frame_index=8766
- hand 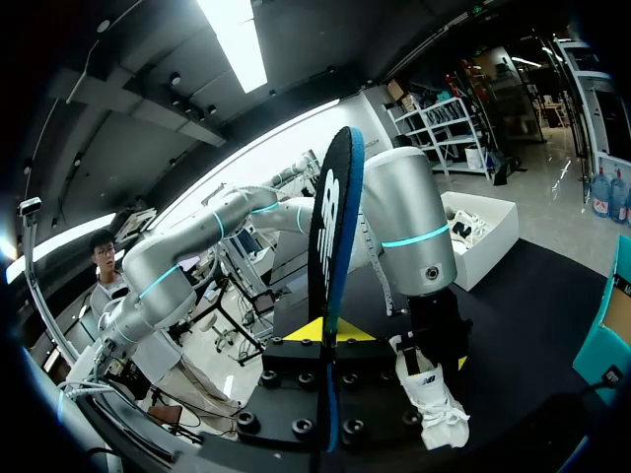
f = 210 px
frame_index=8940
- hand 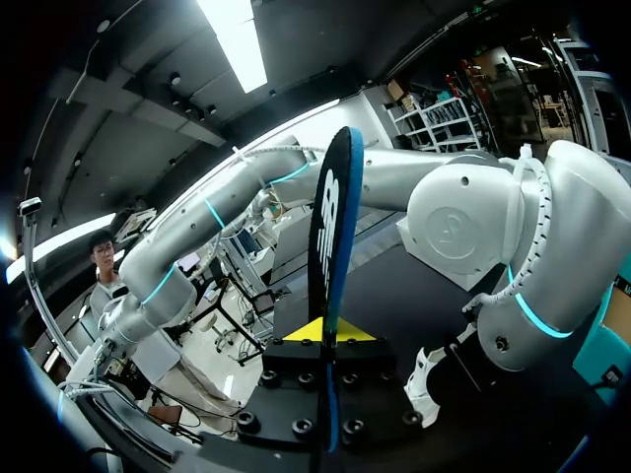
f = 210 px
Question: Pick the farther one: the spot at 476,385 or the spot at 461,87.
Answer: the spot at 461,87

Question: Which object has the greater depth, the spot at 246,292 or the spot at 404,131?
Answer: the spot at 404,131

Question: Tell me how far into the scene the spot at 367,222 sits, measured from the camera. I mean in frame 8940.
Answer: about 5 feet

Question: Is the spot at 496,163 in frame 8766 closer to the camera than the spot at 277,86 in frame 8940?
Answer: yes

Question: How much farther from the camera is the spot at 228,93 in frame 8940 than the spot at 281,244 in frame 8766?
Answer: 2 feet

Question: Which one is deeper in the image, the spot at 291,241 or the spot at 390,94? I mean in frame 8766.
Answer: the spot at 390,94

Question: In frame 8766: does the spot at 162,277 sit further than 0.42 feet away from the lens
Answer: yes

